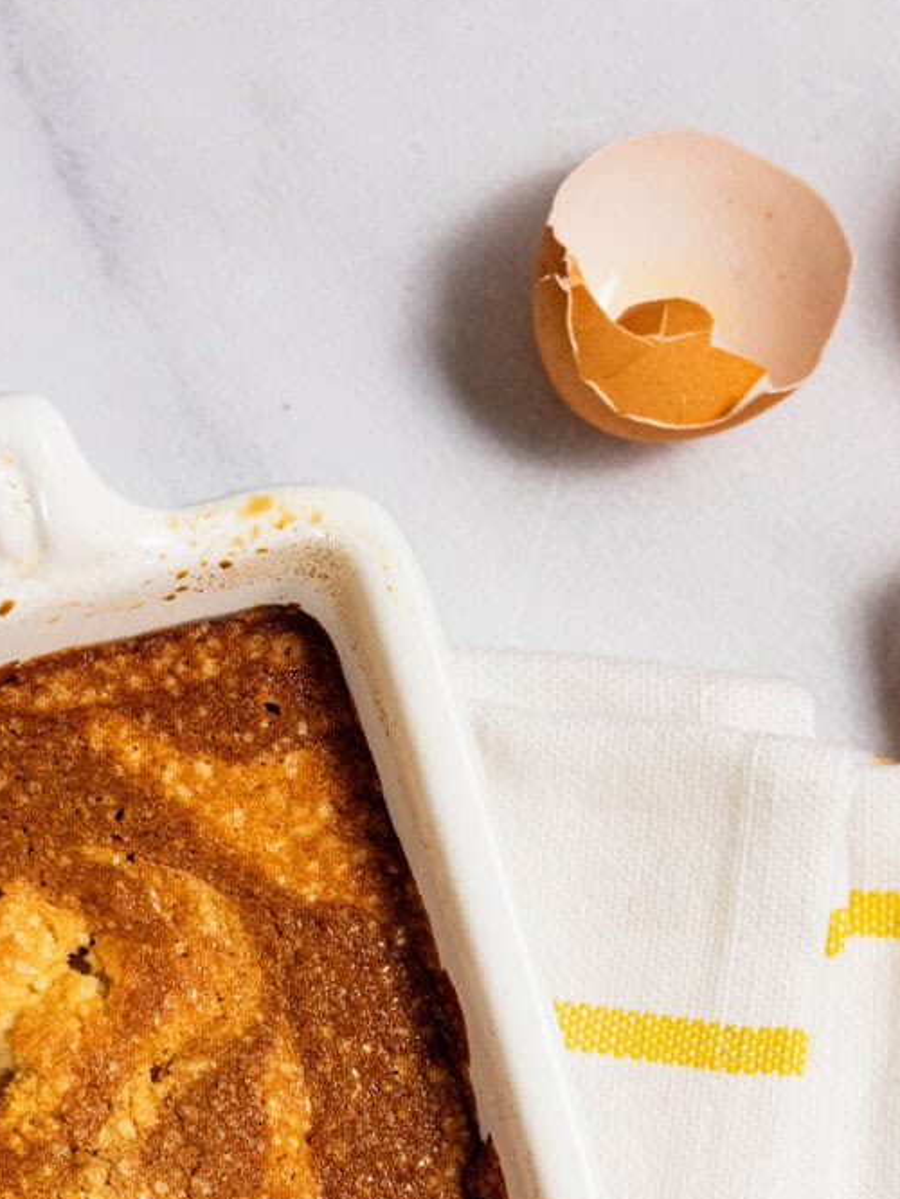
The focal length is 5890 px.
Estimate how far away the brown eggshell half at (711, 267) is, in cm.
83.1
